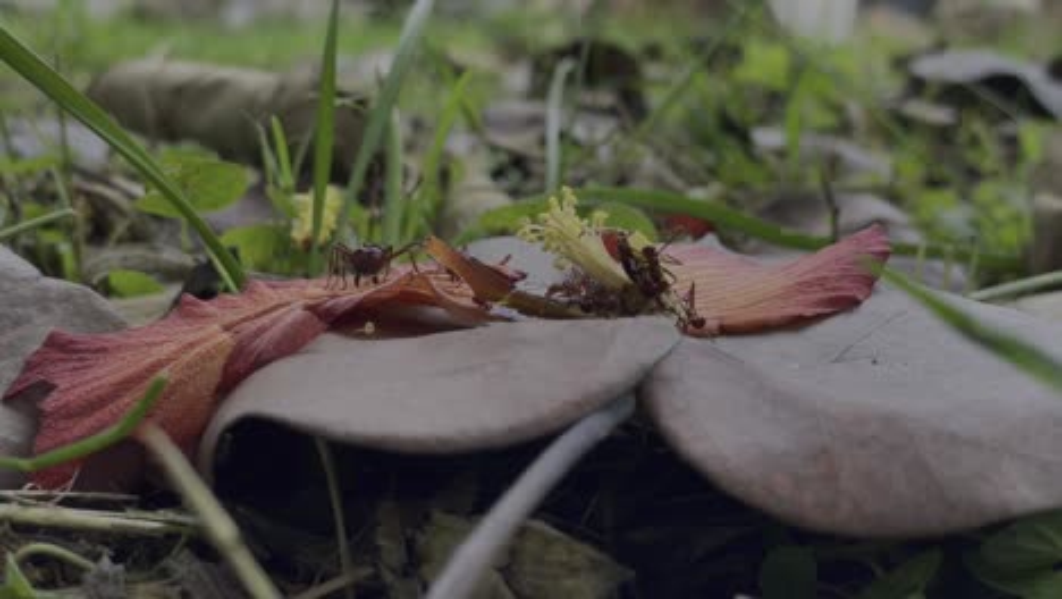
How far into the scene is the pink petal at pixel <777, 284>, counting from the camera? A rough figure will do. 29 centimeters
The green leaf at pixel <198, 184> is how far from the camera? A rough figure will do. 36 centimeters
